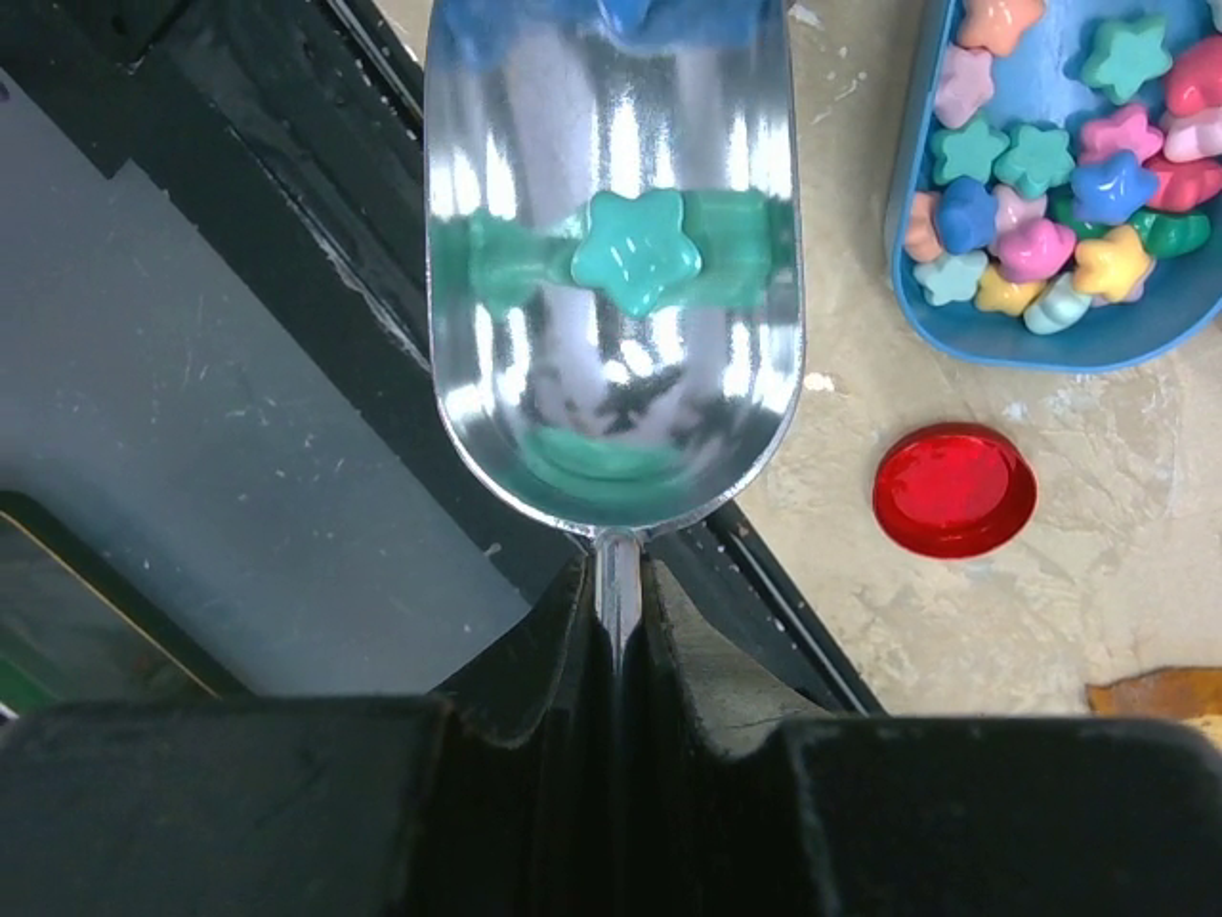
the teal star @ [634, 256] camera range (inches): 4.6
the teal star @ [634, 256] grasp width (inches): 0.8
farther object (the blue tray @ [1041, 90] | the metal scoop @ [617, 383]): blue tray
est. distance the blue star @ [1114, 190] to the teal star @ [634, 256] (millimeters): 192
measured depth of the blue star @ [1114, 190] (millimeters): 227
